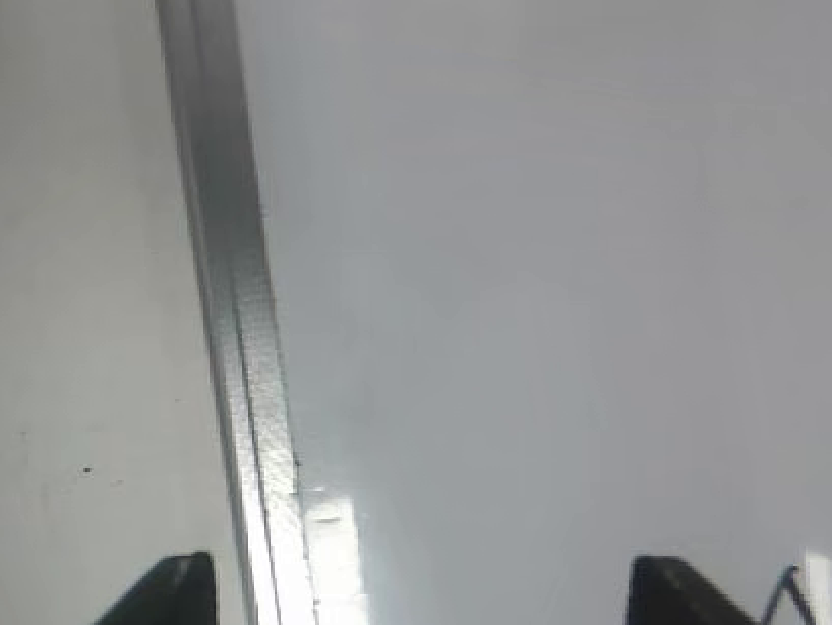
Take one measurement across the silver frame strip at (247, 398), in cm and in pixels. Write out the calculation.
Physical size ≈ 1.8 cm
Edges: (219, 402), (285, 393)
Size in pixels = √((285 - 219)² + (402 - 393)²) = 67 px
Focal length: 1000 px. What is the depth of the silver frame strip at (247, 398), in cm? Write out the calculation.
Depth = focal length · physical size / size in pixels = 1000 · 1.8 / 67 = 26.9 cm
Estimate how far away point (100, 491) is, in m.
0.273
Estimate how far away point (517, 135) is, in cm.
28.5
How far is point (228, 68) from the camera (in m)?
0.263
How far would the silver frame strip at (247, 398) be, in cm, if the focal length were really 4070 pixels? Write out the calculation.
Depth = focal length · physical size / size in pixels = 4070 · 1.8 / 67 = 109.3 cm
